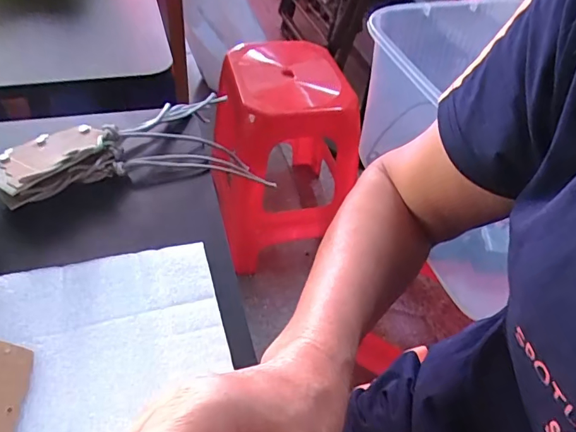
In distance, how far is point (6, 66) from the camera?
3.043 feet

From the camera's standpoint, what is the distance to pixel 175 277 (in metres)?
0.306

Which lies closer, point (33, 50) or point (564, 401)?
point (564, 401)

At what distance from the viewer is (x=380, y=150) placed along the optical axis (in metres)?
0.803

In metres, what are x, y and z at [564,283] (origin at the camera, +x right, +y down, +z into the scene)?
(0.128, 0.031, 0.212)

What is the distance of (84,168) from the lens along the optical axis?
1.186ft

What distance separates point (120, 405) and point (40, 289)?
99 mm

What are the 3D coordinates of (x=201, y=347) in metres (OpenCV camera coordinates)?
(-0.051, 0.078, 0.273)

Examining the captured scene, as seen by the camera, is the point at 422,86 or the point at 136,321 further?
the point at 422,86

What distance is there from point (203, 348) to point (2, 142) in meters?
0.301

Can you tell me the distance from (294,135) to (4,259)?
0.747m

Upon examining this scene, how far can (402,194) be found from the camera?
0.363m

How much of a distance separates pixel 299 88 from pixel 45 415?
93.3cm

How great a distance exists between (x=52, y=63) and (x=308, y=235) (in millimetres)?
708

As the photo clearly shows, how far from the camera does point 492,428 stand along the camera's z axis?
0.331 metres

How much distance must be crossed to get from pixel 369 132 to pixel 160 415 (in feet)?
2.208

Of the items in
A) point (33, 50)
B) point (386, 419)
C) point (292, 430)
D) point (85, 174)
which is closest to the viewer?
point (292, 430)

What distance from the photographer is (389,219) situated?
341 mm

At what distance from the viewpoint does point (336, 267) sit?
292 millimetres

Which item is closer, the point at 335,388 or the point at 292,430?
the point at 292,430

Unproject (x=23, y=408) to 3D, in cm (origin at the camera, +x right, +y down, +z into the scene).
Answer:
(-13.9, 10.1, 24.0)

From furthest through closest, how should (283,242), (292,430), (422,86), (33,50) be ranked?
(283,242), (33,50), (422,86), (292,430)

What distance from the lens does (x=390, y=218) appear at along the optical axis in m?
0.342
